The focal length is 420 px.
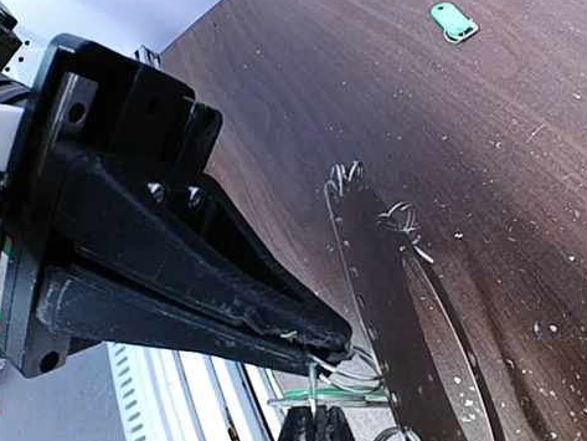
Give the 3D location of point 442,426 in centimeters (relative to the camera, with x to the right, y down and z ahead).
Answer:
(8.2, 11.6, 20.7)

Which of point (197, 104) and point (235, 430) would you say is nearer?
point (197, 104)

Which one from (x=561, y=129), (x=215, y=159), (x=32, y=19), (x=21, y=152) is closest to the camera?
(x=21, y=152)

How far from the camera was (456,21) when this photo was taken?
314 millimetres

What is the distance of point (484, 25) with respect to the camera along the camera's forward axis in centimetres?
30.0

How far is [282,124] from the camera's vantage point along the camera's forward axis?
0.37m

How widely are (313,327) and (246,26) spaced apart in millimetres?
473

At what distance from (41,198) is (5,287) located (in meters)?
0.03

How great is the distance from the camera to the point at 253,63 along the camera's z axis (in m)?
0.44

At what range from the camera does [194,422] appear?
0.955ft

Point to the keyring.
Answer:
(400, 216)

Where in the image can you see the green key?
(335, 395)

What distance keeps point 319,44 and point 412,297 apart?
271 millimetres

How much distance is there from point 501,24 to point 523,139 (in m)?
0.12

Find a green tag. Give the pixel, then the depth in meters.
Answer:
[453,21], 0.316 meters

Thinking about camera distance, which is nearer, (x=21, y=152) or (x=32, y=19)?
(x=21, y=152)

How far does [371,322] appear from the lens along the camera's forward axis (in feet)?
0.84

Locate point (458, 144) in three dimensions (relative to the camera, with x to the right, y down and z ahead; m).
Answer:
(0.114, -0.052, 0.273)

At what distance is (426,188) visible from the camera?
273mm

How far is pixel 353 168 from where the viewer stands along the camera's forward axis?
0.31 m
